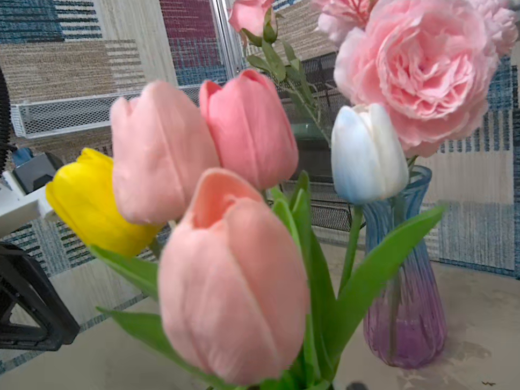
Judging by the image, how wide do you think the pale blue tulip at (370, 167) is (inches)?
1.2
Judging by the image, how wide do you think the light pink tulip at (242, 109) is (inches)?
1.1
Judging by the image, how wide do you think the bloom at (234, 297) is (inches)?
1.4
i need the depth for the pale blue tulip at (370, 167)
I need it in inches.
6.2
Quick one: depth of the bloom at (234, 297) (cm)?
7.0
